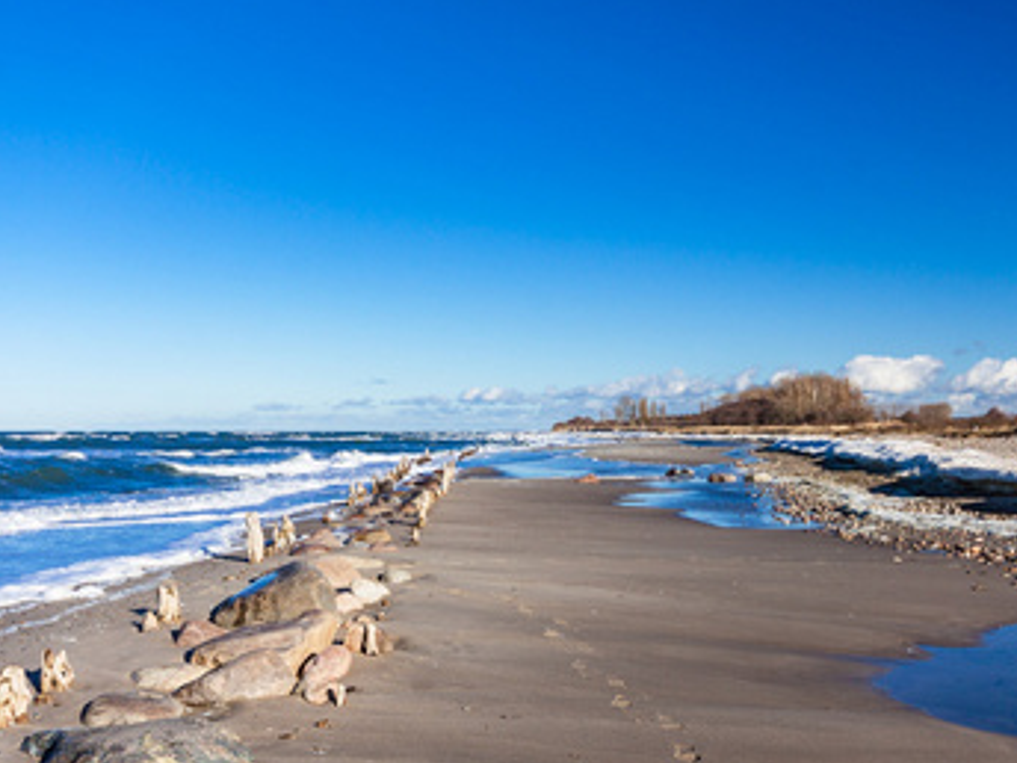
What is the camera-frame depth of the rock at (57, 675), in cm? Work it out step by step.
Edge pixels: (49, 648), (49, 696)
Real size parallel to the image plane ≈ 38.1 cm
Apparent size = 696 − 648 = 48 px
Focal length ≈ 840 px
Depth = focal length × real size ÷ apparent size = 840 × 38.1 ÷ 48 = 666.8 cm
